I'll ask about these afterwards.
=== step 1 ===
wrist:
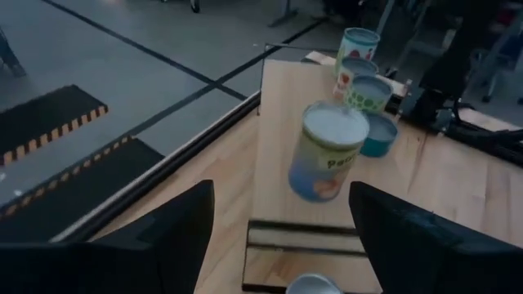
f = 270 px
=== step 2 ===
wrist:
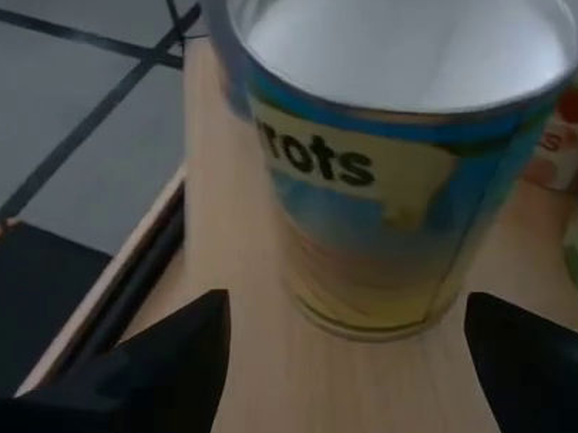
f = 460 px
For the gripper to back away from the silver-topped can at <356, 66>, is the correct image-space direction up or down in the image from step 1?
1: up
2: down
2: down
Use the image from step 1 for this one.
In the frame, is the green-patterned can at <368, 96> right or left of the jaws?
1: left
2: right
2: right
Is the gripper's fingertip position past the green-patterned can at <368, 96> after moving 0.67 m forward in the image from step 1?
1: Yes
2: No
1: Yes
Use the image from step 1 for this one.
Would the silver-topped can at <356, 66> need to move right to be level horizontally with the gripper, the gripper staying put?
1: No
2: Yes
1: No
